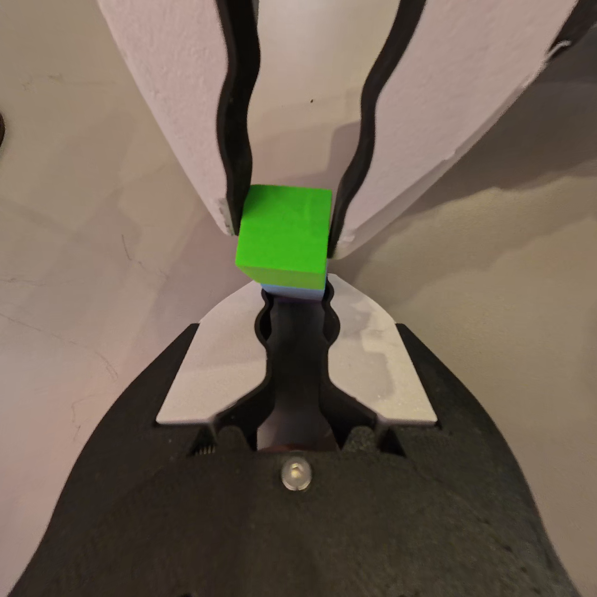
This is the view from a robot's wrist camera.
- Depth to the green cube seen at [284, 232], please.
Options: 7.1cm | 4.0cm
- 7.1cm
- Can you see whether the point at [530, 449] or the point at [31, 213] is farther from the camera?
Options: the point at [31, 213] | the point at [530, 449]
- the point at [31, 213]
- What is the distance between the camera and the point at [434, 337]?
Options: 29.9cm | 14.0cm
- 14.0cm
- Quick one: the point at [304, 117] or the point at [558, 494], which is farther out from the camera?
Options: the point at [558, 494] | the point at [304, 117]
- the point at [304, 117]
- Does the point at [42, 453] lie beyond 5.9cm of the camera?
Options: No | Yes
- Yes
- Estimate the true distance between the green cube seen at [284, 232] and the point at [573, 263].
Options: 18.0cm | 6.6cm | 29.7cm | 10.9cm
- 18.0cm
